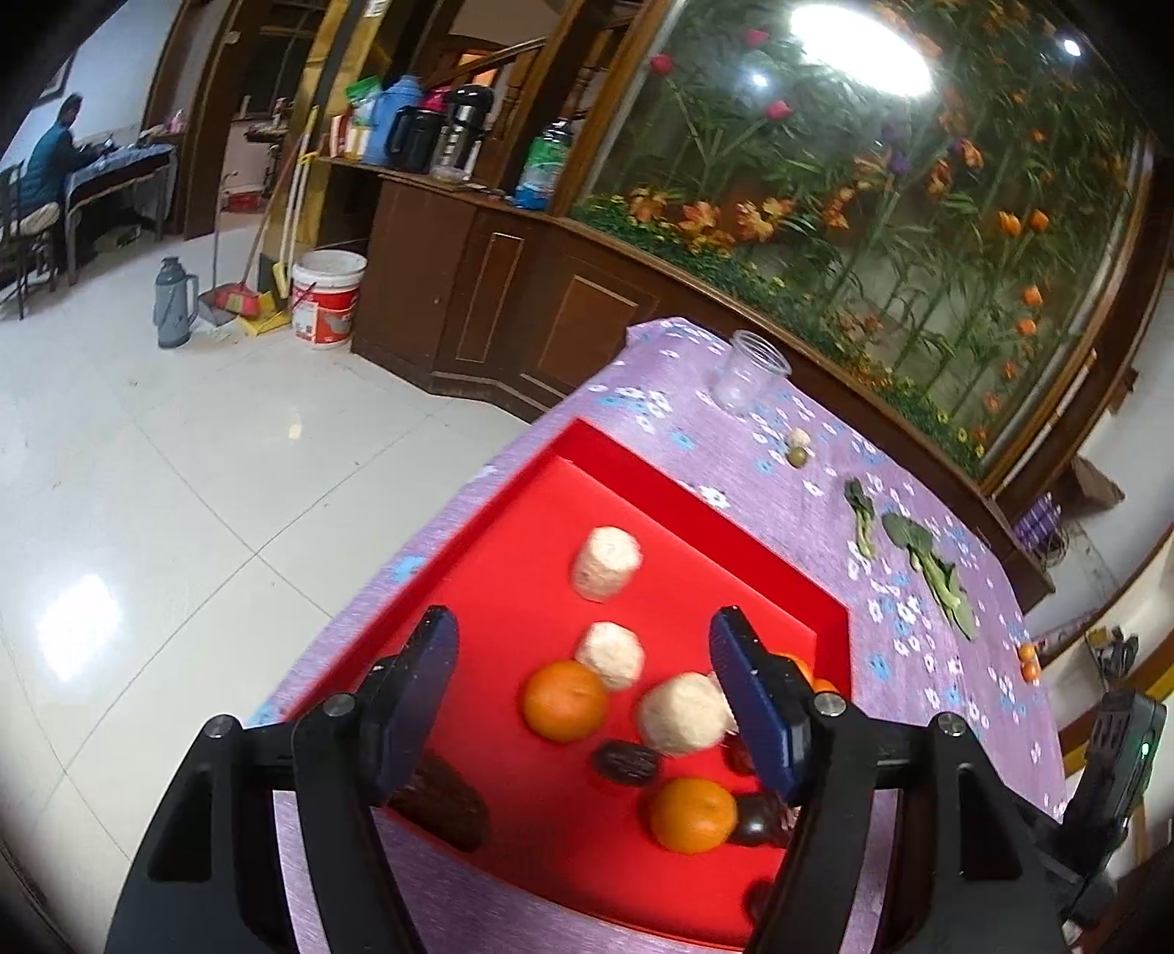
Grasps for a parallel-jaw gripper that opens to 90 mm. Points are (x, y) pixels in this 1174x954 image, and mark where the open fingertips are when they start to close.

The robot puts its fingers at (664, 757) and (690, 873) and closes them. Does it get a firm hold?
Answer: No

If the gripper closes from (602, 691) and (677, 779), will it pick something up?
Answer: No

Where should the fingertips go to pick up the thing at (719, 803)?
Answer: [[643, 774], [714, 855]]

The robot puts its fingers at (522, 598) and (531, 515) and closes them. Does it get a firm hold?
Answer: No

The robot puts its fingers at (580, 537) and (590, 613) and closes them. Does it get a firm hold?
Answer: Yes

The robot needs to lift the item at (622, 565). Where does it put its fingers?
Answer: [[557, 546], [632, 604]]

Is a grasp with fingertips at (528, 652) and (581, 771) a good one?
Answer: Yes

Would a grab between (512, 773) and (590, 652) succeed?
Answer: Yes

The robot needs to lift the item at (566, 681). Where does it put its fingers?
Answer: [[514, 658], [599, 758]]

